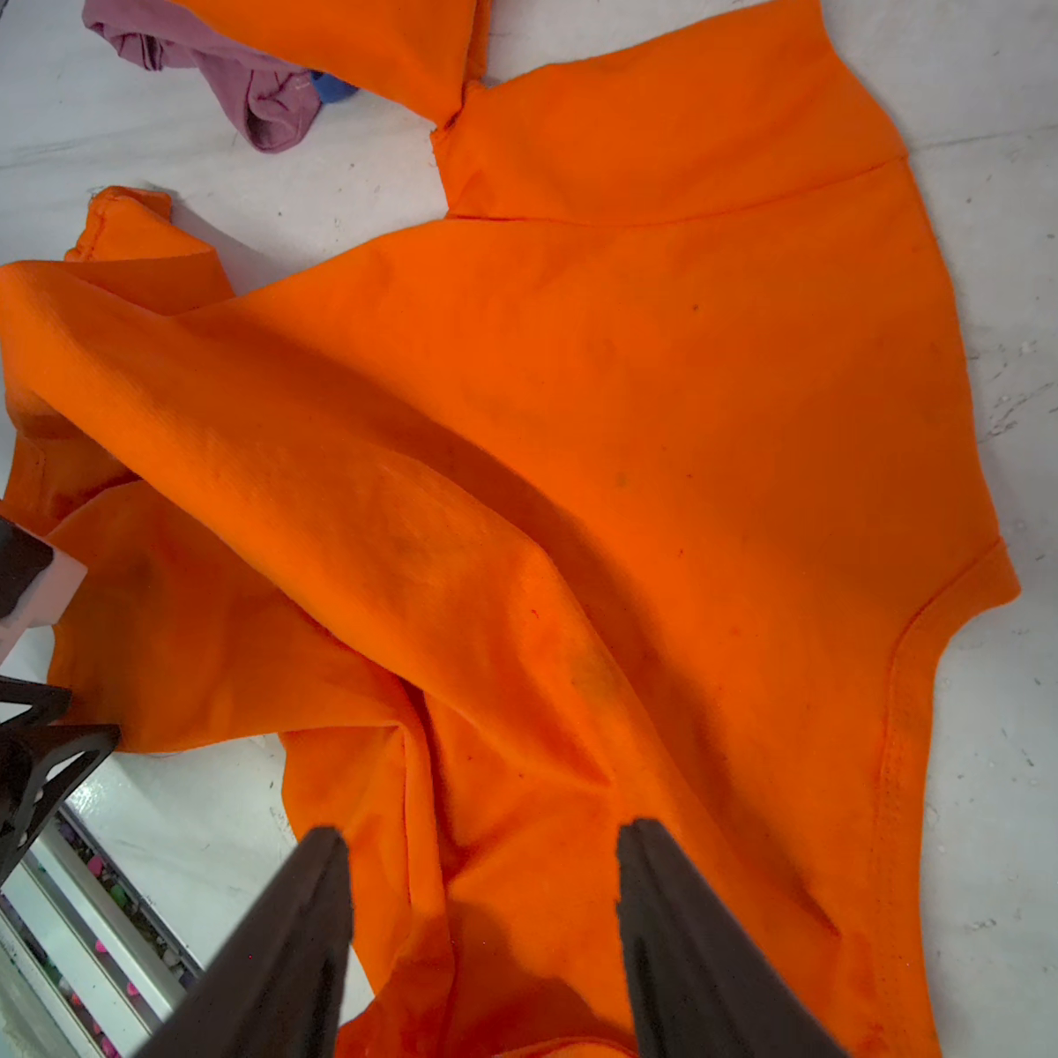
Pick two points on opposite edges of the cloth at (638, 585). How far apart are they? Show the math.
Physical size ≈ 37.4 cm
Opposite edges: (122, 725), (986, 492)
Size in the image = √((986 − 122)² + (725 − 492)²) = 895 px
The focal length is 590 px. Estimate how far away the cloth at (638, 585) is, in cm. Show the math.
Distance from the camera = focal length × physical size ÷ size in the image = 590 × 37.4 ÷ 895 = 24.7 cm
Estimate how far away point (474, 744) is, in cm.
24.8
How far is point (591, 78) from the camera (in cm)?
25.6
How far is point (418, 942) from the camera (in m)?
0.24
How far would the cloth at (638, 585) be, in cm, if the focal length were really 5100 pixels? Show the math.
Distance from the camera = focal length × physical size ÷ size in the image = 5100 × 37.4 ÷ 895 = 213.1 cm
